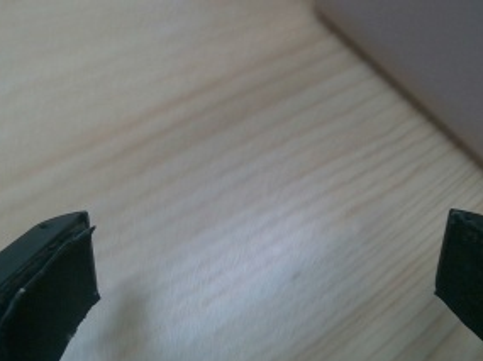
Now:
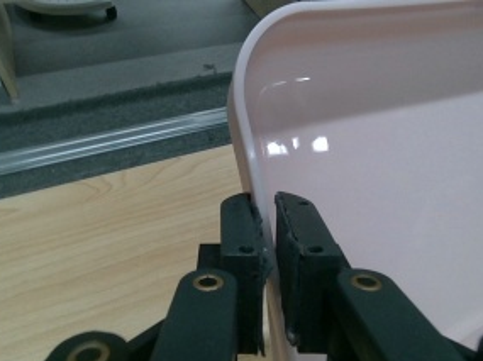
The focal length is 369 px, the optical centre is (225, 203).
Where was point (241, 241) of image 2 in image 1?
on the gripper
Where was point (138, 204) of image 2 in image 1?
out of view
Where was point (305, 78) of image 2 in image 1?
out of view
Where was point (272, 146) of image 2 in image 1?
out of view
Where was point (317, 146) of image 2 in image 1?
out of view
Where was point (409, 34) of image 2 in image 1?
out of view
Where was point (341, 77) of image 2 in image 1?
out of view
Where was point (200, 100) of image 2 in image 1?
out of view
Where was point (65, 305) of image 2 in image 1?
out of view
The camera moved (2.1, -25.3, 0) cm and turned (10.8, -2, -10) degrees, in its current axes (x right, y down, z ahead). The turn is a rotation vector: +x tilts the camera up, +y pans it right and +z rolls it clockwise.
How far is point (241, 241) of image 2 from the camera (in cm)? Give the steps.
Same point in image 1: it moves with the camera, so can't triangulate
Depth by eye ≈ 8.3 cm
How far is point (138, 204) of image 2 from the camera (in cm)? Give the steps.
Same point in image 1: out of view, so can't triangulate
Depth by eye ≈ 33.6 cm
